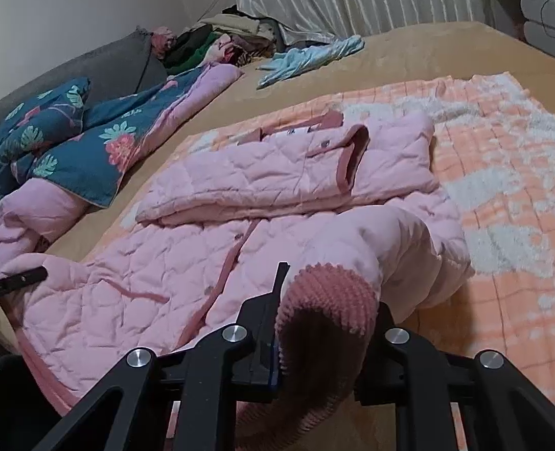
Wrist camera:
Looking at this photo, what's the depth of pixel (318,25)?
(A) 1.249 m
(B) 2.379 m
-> (B) 2.379 m
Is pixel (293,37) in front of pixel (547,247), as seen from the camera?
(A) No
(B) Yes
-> (A) No
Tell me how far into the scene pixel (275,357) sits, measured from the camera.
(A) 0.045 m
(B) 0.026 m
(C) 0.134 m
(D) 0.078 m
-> (D) 0.078 m
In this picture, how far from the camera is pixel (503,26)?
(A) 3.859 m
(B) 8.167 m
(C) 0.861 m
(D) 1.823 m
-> (D) 1.823 m
